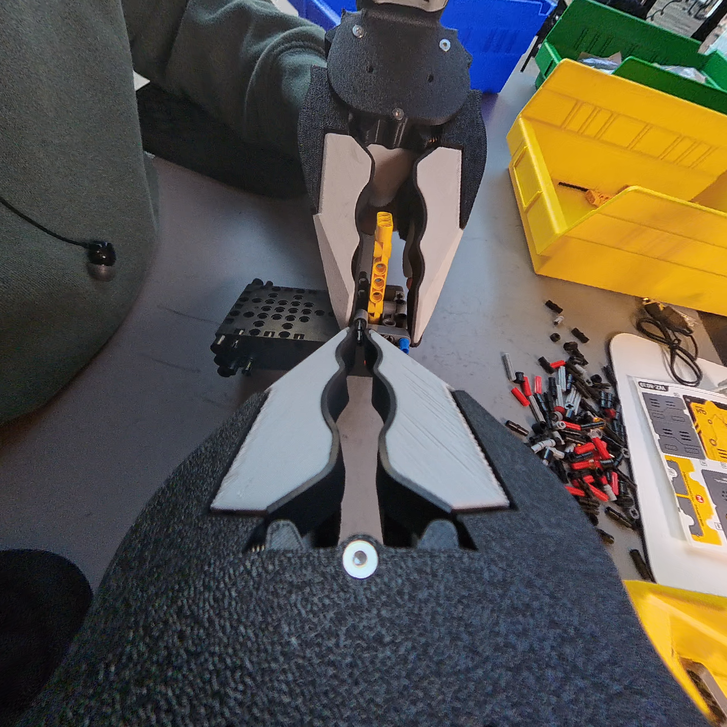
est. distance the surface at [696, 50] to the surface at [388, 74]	74.9 cm
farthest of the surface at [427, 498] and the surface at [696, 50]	the surface at [696, 50]
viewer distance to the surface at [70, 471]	15.8 cm
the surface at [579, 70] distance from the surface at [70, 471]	54.1 cm
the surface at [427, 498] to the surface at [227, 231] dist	26.2 cm
